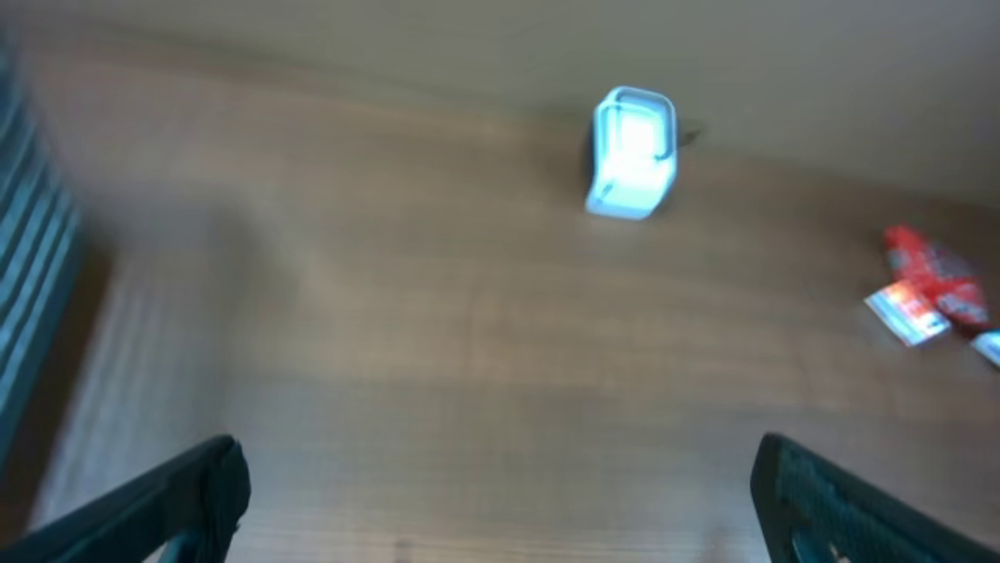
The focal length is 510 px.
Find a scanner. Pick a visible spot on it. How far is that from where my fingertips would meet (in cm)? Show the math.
Where the fingertips would meet: pixel (495, 462), depth ≈ 9.5 cm
Scanner: pixel (635, 152), depth ≈ 59.0 cm
Forward = object depth − fingertip depth = 59.0 − 9.5 = 49.5 cm
Right of the fingertips ≈ 15.7 cm
Down from the fingertips ≈ -18.6 cm
Total distance = √(forward² + right² + down²) = √(49.5² + 15.7² + (-18.6)²) = 55.2 cm
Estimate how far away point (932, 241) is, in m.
0.742
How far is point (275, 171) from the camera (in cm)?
54.6
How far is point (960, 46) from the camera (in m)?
0.625
